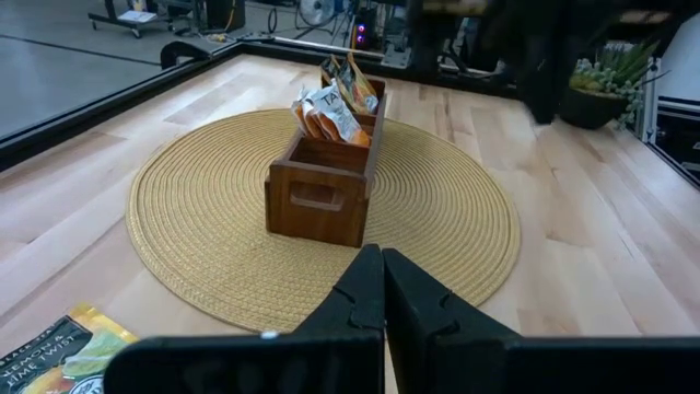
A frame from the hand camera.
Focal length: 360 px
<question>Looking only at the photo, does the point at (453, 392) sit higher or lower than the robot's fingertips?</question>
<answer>lower</answer>
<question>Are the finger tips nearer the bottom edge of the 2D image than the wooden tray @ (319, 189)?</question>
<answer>yes</answer>
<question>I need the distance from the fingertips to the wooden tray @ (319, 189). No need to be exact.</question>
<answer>178 millimeters</answer>
